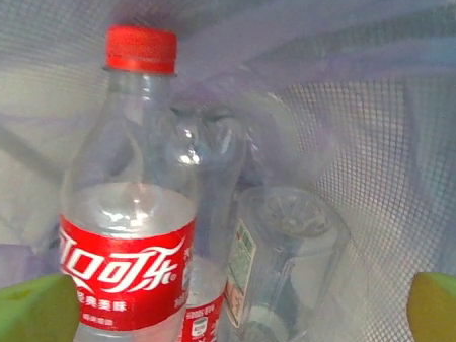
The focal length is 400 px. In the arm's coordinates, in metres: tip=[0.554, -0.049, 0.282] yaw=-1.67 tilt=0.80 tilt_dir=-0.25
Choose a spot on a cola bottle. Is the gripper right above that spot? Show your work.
Cola bottle: at (129, 233)
Spot straight below the gripper: (201, 287)
Error right in the picture ≈ -0.035 m
Error up in the picture ≈ 0.022 m
Picture right, in the arm's axes = (cos(yaw), sin(yaw)) = (cos(-1.67), sin(-1.67)) = (-0.099, -0.995)
Picture up, in the arm's axes = (-sin(yaw), cos(yaw)) = (0.995, -0.099)
Move = error right · picture right + error up · picture up = -0.035 · (-0.099, -0.995) + 0.022 · (0.995, -0.099) = (0.025, 0.033) m
Target = tip + move = (0.554, -0.049) + (0.025, 0.033) = (0.579, -0.016) m
Length of the move = √(0.025² + 0.033²) = 0.041 m
Lined up (within 0.02 m)? 0.041 ≥ 0.02, so no
